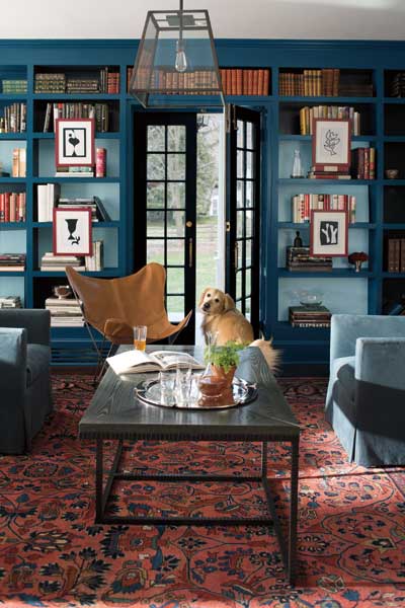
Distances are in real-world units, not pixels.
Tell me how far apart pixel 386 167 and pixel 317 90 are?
0.94m

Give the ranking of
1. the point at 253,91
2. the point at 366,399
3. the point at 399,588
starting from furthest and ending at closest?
the point at 253,91 → the point at 366,399 → the point at 399,588

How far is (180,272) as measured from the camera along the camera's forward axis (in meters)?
7.05

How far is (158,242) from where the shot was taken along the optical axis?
6945 millimetres

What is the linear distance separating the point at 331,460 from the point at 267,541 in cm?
112

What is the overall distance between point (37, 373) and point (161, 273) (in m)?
1.83

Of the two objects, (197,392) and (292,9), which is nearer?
(197,392)

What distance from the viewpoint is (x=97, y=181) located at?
6293 mm

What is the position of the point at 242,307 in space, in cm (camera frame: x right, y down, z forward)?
(35, 3, 666)

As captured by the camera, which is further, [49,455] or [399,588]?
[49,455]

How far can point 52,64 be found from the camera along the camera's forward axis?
6188 mm

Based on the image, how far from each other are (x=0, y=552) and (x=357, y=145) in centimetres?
491

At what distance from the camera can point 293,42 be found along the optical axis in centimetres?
613

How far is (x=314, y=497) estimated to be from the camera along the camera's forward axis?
3.52 metres

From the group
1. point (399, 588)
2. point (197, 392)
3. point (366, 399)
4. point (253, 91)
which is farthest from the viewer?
point (253, 91)

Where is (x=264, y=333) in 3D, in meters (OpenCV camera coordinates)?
(0.54, 0.26, 6.51)

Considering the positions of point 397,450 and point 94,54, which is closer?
point 397,450

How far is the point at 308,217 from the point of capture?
254 inches

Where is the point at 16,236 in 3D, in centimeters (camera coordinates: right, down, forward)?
(-165, -60, 671)

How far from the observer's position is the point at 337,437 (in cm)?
445

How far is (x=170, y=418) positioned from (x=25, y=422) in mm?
1415

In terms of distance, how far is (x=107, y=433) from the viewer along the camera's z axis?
2.80m

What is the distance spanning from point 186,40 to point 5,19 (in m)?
2.76
